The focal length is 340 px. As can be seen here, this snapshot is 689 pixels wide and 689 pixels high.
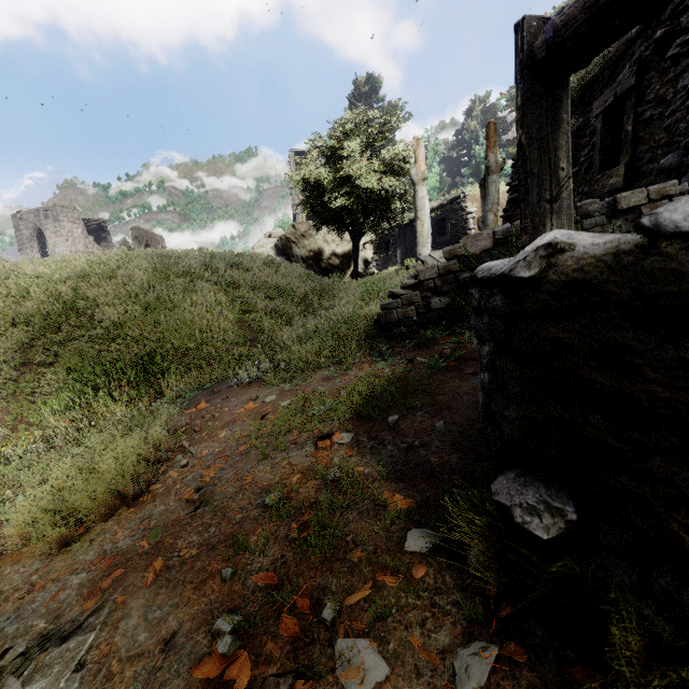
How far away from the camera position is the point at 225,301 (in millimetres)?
6359

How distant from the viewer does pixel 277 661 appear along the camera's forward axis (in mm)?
995

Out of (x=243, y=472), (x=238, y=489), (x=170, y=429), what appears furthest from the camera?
(x=170, y=429)

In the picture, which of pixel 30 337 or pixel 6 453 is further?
pixel 30 337

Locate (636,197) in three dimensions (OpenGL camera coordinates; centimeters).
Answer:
(255, 128, -300)

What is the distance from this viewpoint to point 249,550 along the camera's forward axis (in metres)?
1.42

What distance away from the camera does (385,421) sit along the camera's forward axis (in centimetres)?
211

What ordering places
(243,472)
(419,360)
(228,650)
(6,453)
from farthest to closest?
1. (6,453)
2. (419,360)
3. (243,472)
4. (228,650)

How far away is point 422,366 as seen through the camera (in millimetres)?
2775

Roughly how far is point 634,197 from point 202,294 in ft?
19.6

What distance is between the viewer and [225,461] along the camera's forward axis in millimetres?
2252

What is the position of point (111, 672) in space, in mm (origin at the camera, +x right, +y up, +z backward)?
(-753, -1058, -1112)

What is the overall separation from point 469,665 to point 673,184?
3.88 meters

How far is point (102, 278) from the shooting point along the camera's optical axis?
6637mm

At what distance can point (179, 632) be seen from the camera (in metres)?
1.17

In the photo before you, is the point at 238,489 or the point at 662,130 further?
the point at 662,130

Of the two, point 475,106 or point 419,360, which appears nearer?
point 419,360

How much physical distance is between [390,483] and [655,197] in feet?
11.2

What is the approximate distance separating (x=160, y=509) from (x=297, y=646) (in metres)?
1.28

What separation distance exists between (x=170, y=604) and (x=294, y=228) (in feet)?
81.1

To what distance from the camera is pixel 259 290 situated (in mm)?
7797

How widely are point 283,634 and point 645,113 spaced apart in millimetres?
6006

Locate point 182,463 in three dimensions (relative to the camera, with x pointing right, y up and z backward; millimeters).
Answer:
(-1099, -807, -2336)
